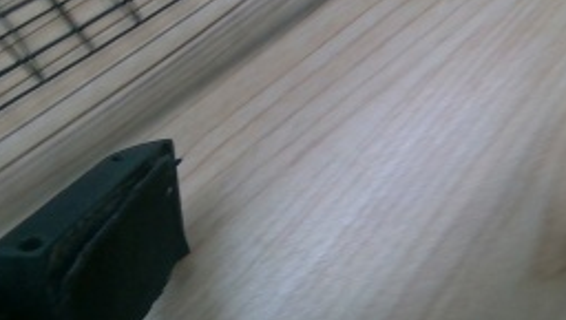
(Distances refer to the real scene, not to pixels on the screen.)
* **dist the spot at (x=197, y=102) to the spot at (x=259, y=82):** 0.016m
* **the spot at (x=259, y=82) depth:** 0.121m
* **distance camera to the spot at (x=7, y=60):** 0.131m
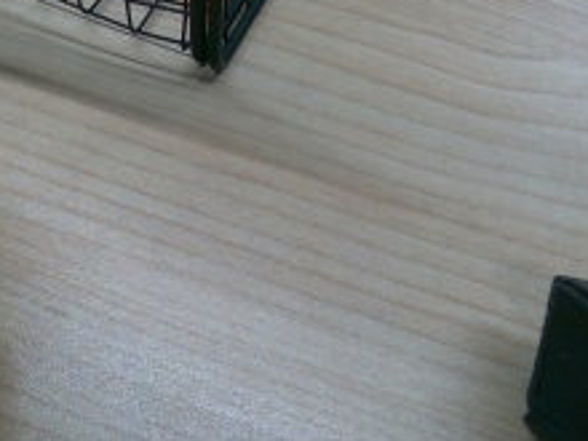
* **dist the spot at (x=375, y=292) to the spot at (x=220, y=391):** 0.034m
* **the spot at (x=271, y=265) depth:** 0.109m
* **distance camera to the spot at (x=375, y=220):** 0.117m
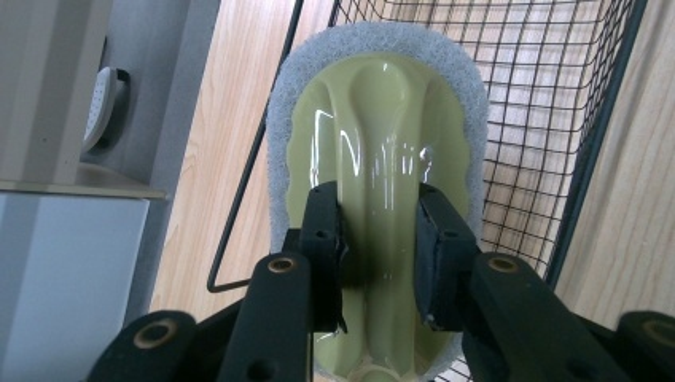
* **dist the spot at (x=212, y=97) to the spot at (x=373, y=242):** 0.344m
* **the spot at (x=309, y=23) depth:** 0.313m
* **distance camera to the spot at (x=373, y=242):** 0.088m
